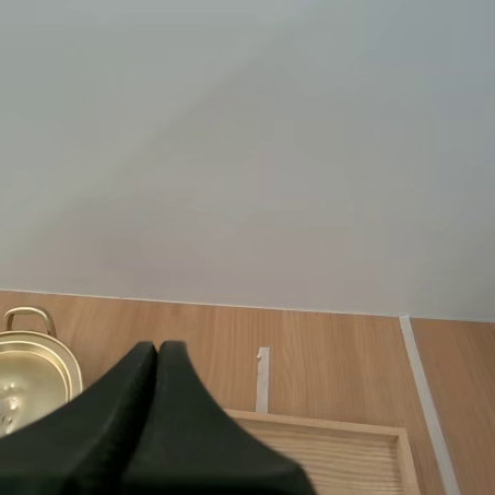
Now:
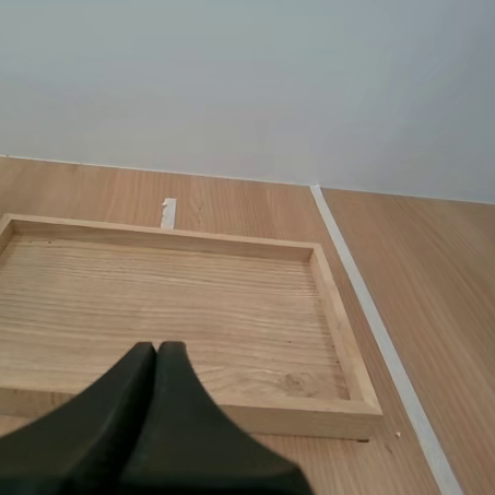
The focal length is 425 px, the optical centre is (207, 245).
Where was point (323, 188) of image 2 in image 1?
[413, 319]
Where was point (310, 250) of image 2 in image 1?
[396, 437]
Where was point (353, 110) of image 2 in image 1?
[443, 260]
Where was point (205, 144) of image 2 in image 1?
[294, 288]
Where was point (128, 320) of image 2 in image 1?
out of view
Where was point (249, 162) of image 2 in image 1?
[337, 299]
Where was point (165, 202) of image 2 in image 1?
[259, 354]
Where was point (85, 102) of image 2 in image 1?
[184, 262]
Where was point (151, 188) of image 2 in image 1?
[246, 333]
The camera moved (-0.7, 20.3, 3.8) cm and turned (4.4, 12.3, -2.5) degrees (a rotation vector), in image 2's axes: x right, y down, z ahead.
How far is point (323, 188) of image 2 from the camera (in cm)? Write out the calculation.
Same point in image 1: (413, 319)
Lens distortion: small
Without the rotation = (413, 319) rotated by (-4.4, -12.3, 2.5) degrees = (308, 353)
Disparity in y = 353 - 188 = 165 px
Pixels from centre = 353 - 245 = 108 px
Depth = (focal length * move down - pixels from centre * move ahead) / disparity = (425 * 20.3 - 108 * 3.8) / 165 = (8627.5 - 410.4) / 165 = 8217.1 / 165 = 49.8 cm
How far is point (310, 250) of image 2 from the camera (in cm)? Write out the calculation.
Same point in image 1: (396, 437)
Lens distortion: small
Without the rotation = (396, 437) rotated by (-4.4, -12.3, 2.5) degrees = (291, 469)
Disparity in y = 469 - 250 = 219 px
Pixels from centre = 469 - 245 = 224 px
Depth = (focal length * move down - pixels from centre * move ahead) / disparity = (425 * 20.3 - 224 * 3.8) / 219 = (8627.5 - 851.2) / 219 = 7776.3 / 219 = 35.5 cm
